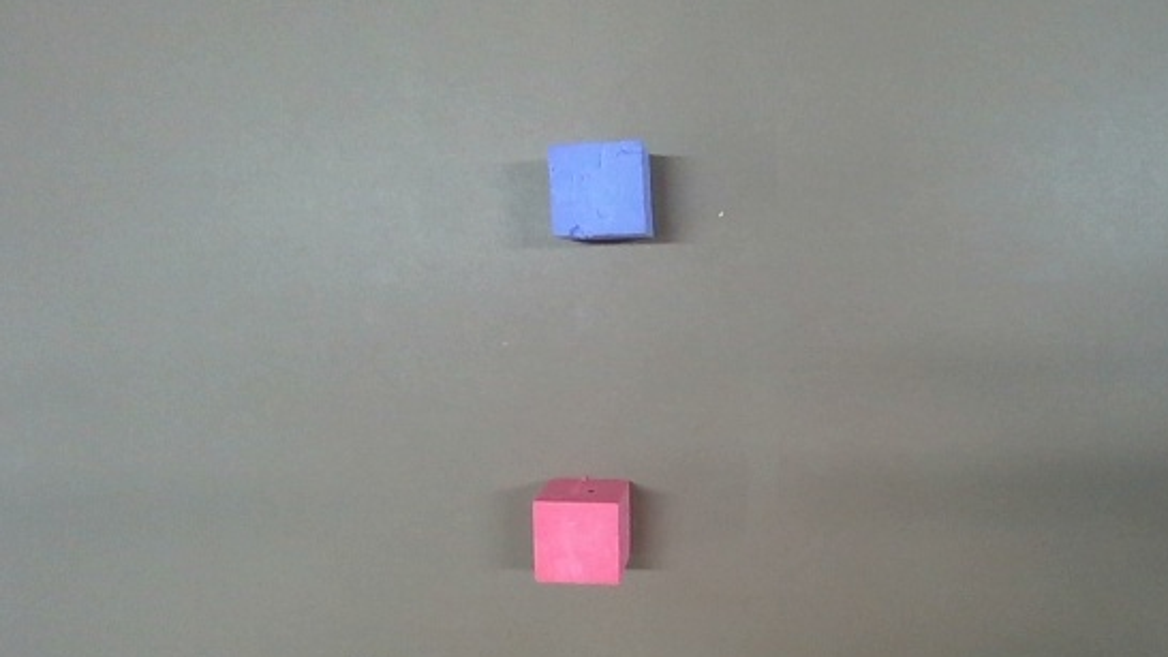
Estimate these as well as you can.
Input: Give me the depth of the purple-blue cube near <602, 180>. Reply in plain English.
Output: 535 mm, roughly.
Input: i need the depth for the red-pink cube near <582, 521>
Reply in plain English.
Output: It's 572 mm away.
Input: How about the purple-blue cube near <602, 180>, does it exceed 100 mm across? True or false?
Output: false
